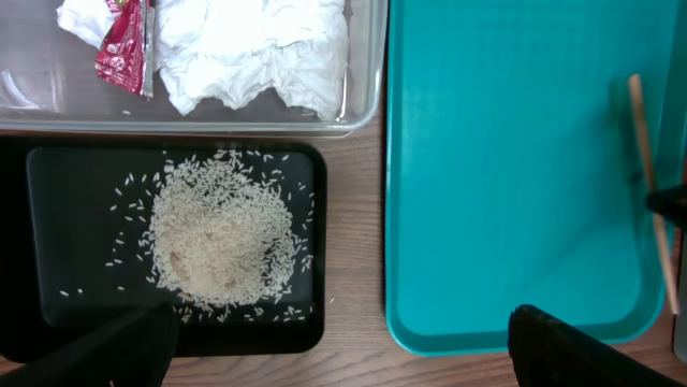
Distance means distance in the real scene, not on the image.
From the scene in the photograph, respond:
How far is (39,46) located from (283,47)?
0.204m

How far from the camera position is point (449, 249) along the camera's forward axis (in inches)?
13.85

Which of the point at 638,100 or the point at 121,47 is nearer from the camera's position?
the point at 121,47

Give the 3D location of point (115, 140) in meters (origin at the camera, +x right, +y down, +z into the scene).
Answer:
(-0.200, -0.048, 0.301)

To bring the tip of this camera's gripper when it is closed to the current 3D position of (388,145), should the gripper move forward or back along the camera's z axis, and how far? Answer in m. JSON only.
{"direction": "forward", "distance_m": 0.227}

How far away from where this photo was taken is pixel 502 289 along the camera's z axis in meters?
0.364

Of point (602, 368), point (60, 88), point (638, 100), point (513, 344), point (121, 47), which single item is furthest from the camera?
point (638, 100)

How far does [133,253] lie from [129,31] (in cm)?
18.9

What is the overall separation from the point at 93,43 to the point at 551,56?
15.83 inches

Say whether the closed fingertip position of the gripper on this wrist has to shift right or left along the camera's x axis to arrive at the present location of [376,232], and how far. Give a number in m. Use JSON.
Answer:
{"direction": "right", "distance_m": 0.032}

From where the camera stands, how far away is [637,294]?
37.9cm

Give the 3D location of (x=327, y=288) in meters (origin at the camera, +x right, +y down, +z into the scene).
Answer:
(-0.017, 0.093, 0.347)

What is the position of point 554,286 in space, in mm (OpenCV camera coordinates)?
(224, 98, 370)

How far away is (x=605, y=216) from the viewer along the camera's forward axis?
0.363m

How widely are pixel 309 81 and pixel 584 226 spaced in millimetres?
316

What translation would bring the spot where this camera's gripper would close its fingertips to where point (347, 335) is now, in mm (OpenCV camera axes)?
(4, 110, 261)

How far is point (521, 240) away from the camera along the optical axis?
0.358 m

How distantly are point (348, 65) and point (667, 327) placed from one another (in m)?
0.458

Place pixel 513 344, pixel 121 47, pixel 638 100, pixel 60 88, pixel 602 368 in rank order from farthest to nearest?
pixel 638 100 → pixel 60 88 → pixel 121 47 → pixel 513 344 → pixel 602 368

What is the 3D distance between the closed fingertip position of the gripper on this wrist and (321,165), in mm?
238

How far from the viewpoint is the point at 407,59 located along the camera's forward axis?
1.048 feet

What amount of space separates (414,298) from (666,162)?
0.293 metres

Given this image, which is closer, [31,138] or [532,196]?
[31,138]

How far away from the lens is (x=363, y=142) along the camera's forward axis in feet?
1.078

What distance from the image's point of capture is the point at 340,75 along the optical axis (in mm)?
304

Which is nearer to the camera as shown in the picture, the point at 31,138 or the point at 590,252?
the point at 31,138

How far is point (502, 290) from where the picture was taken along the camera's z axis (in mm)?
364
